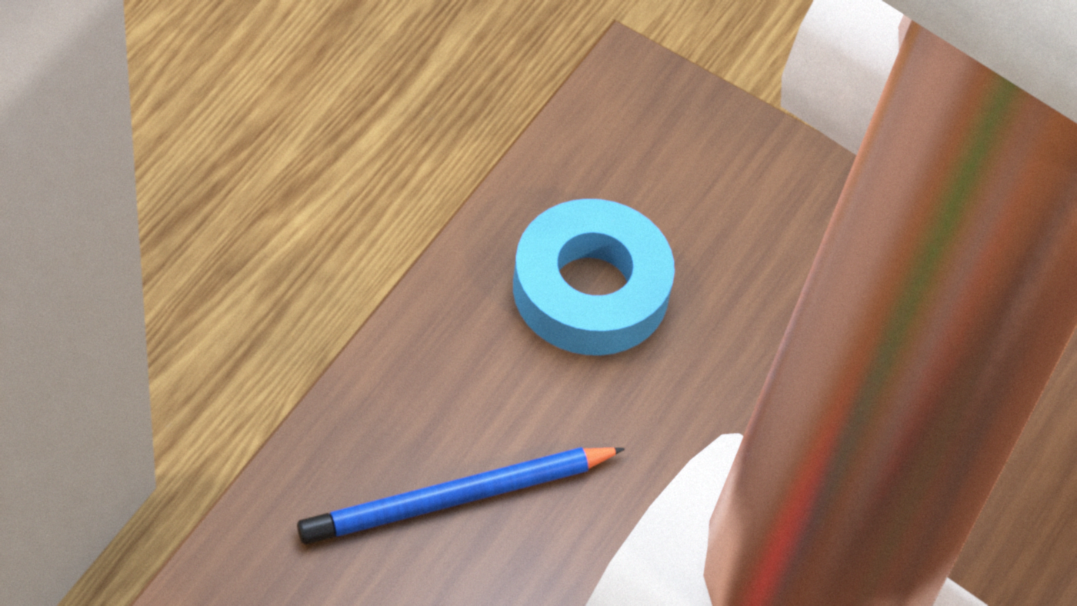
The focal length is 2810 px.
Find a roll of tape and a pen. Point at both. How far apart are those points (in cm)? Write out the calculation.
Roll of tape: at (581, 311), depth ≈ 115.7 cm
Pen: at (451, 494), depth ≈ 111.6 cm
Offset in the image plane ≈ 8.9 cm
Depth offset = 115.7 − 111.6 = 4.1 cm
Straight-line distance = √(offset in the image plane² + depth offset²) = √(8.9² + 4.1²) = 9.8 cm
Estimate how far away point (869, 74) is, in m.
0.897
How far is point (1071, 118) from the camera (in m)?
0.703
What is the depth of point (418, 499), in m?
1.113
